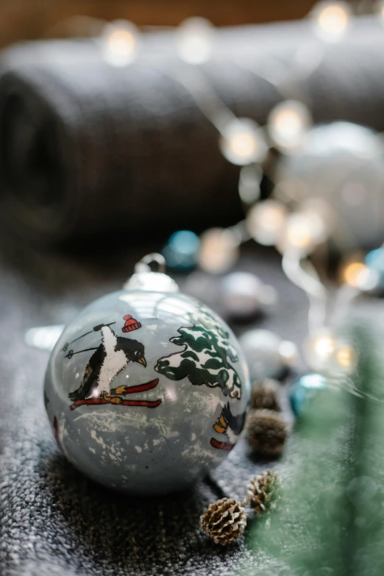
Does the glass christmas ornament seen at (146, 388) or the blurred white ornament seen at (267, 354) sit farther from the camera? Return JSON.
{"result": "blurred white ornament"}
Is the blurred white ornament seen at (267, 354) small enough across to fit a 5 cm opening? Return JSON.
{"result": true}
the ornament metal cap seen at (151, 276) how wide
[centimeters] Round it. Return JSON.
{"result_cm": 2}
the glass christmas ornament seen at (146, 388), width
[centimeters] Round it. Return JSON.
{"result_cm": 8}
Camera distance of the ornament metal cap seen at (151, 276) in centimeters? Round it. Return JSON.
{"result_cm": 40}
